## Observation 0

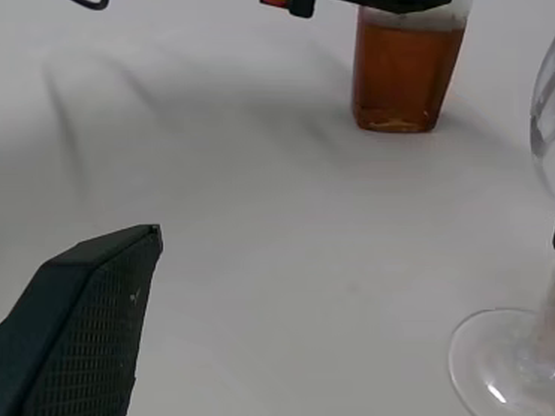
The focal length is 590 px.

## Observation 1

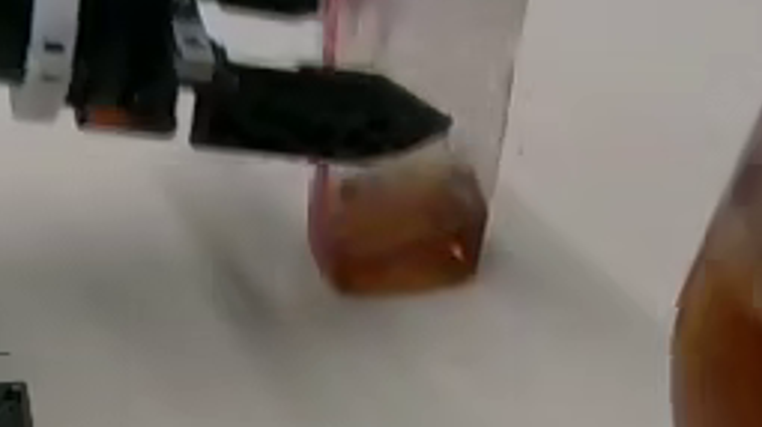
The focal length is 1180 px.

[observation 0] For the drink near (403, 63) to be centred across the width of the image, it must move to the left.
